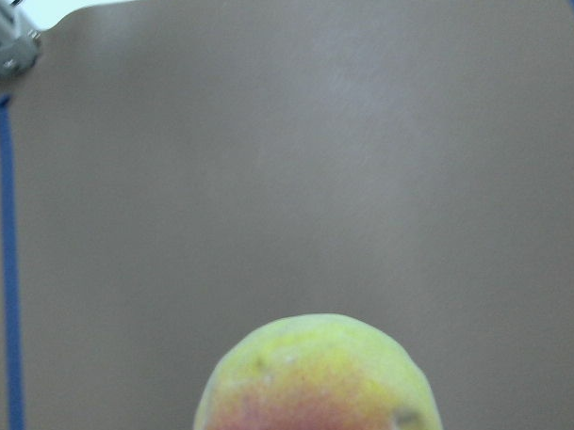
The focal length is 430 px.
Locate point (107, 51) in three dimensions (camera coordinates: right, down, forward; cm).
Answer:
(-13.0, -11.9, 31.5)

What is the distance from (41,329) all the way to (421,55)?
29.9 centimetres

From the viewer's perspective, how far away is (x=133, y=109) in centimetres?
30.1

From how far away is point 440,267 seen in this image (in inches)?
9.99

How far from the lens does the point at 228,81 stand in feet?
0.98

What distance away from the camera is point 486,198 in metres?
0.26

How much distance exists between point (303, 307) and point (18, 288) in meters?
0.18

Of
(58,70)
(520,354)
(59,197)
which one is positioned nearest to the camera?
(520,354)

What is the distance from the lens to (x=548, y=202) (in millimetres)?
256

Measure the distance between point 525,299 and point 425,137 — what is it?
11.1 cm

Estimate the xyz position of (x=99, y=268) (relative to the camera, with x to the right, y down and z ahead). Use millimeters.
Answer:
(-118, 34, 273)

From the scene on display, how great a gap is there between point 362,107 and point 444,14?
87mm

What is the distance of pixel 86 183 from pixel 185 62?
0.355ft

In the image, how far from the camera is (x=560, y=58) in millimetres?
276

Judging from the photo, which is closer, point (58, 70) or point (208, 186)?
point (208, 186)

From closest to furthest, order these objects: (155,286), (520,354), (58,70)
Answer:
1. (520,354)
2. (155,286)
3. (58,70)

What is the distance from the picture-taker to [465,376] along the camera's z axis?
23.8 centimetres

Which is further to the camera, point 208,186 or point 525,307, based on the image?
point 208,186

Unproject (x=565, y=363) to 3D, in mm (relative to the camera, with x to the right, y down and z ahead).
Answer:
(150, 81, 235)

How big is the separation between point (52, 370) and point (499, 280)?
26.9 centimetres

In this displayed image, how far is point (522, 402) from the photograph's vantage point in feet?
0.76

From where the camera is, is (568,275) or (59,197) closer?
(568,275)

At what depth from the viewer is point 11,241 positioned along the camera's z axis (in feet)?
0.94
